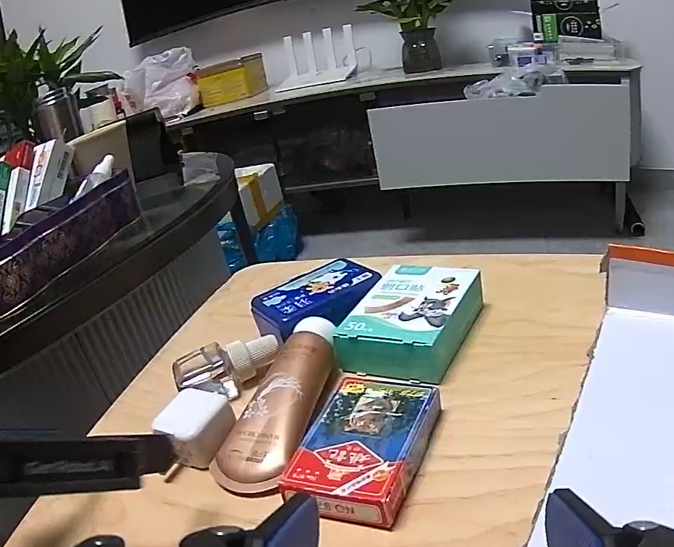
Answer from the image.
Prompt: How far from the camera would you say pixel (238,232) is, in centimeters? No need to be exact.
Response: 80

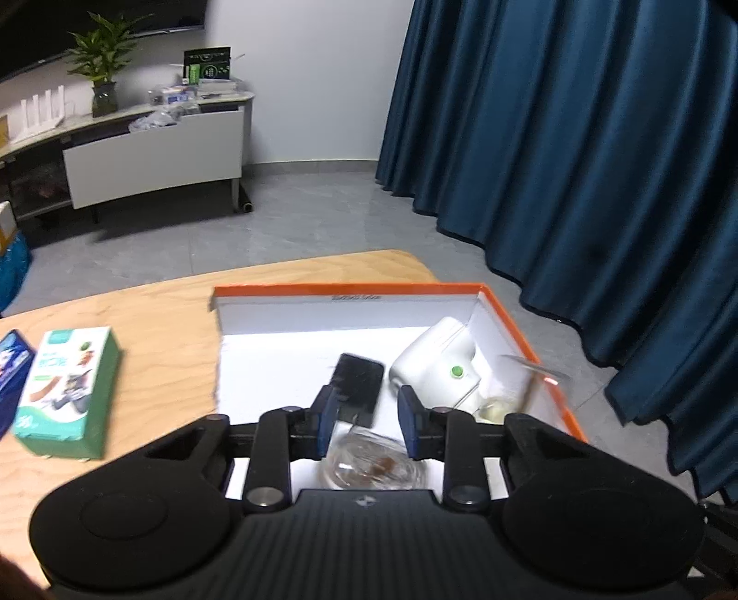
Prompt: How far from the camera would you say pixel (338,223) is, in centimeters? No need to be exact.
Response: 119

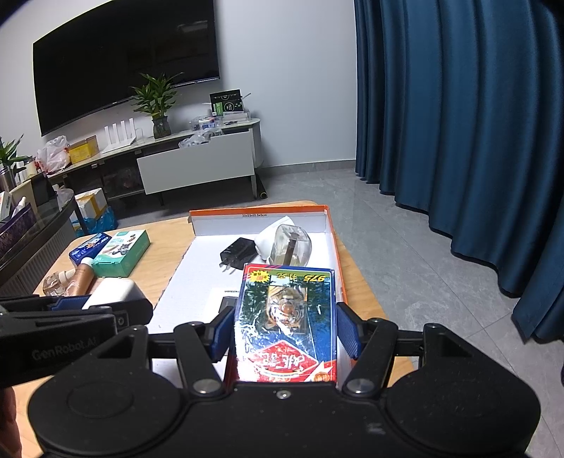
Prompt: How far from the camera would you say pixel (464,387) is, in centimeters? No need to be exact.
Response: 5

